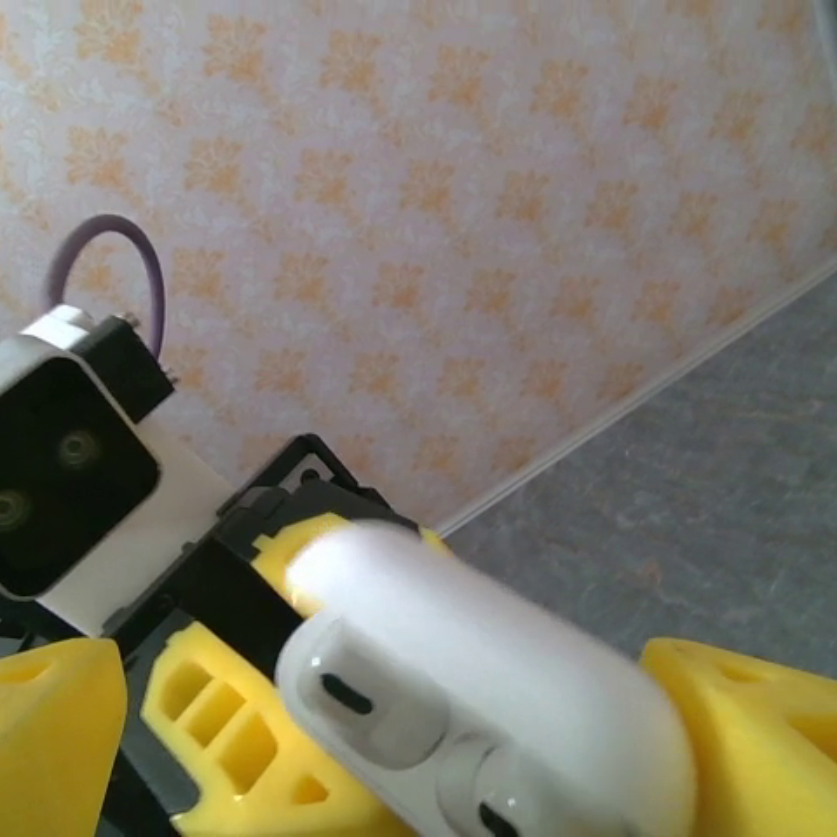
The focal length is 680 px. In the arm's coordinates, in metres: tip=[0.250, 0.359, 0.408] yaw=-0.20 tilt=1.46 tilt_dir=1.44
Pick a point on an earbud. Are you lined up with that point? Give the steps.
Earbud: at (382, 710)
Spot straight below the gripper: (379, 669)
Error right in the picture ~ -0.002 m
Error up in the picture ~ -0.005 m
Picture right, in the arm's axes = (cos(yaw), sin(yaw)) = (cos(-0.20), sin(-0.20)) = (0.980, -0.199)
Picture up, in the arm's axes = (-sin(yaw), cos(yaw)) = (0.199, 0.980)
Move = error right * picture right + error up * picture up = -0.002 * (0.980, -0.199) + (-0.005) * (0.199, 0.980) = (-0.003, -0.005) m
New position = tip + move = (0.250, 0.359) + (-0.003, -0.005) = (0.247, 0.354) m
Distance to move = sqrt((-0.003)**2 + (-0.005)**2) = 0.006 m
Lined up (within 0.02 m)? 0.006 < 0.02, so yes
